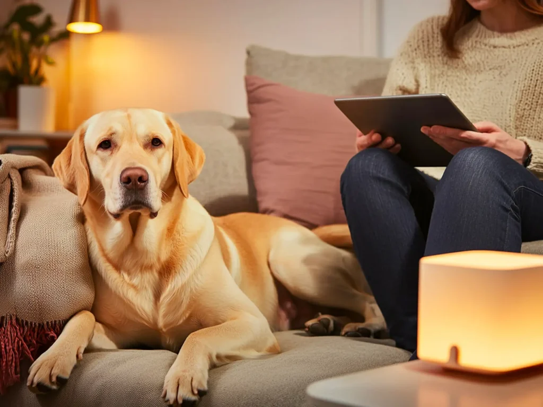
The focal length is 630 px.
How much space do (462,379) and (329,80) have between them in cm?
159

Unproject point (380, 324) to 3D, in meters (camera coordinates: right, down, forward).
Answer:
(0.28, 0.31, 1.61)

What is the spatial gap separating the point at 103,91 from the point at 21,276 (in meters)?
2.42

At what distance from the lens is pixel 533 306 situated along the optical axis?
0.71 meters

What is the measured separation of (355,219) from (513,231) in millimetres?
373

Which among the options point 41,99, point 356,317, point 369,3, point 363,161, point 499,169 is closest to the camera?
point 499,169

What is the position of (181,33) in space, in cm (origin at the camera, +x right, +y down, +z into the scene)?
(-46, -87, 324)

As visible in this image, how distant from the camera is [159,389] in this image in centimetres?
110

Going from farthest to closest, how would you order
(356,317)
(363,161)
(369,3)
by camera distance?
(369,3) > (356,317) > (363,161)

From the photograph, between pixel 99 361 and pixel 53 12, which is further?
pixel 53 12

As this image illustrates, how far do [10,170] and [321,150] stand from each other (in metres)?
0.93

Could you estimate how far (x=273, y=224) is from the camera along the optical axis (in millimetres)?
1810

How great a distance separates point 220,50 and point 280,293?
1.73 m

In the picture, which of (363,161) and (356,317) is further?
(356,317)

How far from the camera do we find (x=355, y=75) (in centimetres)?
219

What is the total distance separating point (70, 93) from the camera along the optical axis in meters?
3.58

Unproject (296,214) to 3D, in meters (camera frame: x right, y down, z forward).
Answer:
(0.08, 0.03, 1.92)

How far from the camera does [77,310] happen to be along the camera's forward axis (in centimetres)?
131

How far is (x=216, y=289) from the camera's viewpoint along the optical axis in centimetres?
137

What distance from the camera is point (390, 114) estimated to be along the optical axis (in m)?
1.36

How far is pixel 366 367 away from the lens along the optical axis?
1.25 m

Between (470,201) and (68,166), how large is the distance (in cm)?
84

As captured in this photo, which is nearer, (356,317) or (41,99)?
(356,317)
